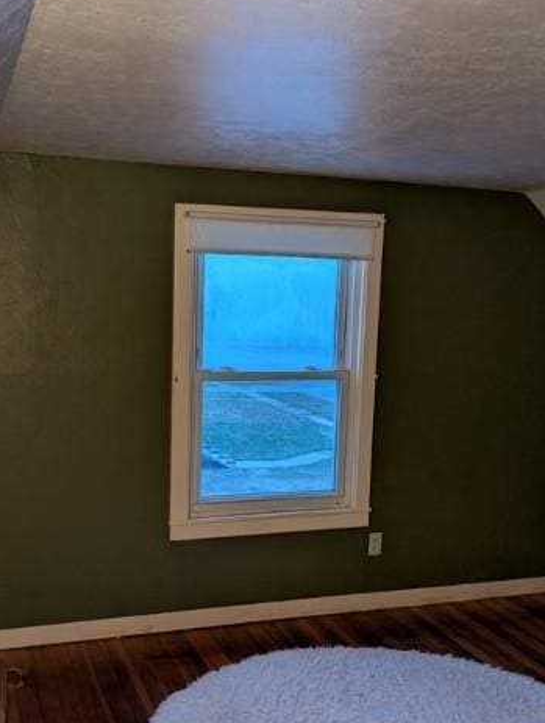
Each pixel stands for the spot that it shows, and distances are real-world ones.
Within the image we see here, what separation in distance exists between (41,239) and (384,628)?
2.43 m

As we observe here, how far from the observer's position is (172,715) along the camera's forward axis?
2997 mm

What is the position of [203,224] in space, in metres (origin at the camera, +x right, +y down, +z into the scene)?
(-0.31, -0.61, 3.71)

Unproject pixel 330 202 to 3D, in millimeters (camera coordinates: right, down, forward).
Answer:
(270, -744, 3958)

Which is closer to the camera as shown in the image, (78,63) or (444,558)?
(78,63)

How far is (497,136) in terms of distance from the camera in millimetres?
2935

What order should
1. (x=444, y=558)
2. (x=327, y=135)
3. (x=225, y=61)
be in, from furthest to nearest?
(x=444, y=558) > (x=327, y=135) > (x=225, y=61)

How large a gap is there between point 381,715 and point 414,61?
7.60 feet

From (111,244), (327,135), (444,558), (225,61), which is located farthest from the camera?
(444,558)

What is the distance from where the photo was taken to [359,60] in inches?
80.1

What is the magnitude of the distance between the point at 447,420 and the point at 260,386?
3.41ft

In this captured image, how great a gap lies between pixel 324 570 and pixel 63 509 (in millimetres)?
1363

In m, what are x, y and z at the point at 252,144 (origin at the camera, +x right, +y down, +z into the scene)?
(-0.08, -0.81, 3.17)

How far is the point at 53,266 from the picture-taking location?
3535 millimetres

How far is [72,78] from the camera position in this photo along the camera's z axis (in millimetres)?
2237

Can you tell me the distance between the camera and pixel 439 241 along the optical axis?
13.8ft

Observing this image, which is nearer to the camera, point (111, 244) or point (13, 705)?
point (13, 705)

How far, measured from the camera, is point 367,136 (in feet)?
9.71

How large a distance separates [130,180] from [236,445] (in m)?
1.33

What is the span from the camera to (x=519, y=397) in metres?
4.43

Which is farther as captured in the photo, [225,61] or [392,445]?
[392,445]

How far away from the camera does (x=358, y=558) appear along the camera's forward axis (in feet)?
13.7

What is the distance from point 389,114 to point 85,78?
3.08 feet
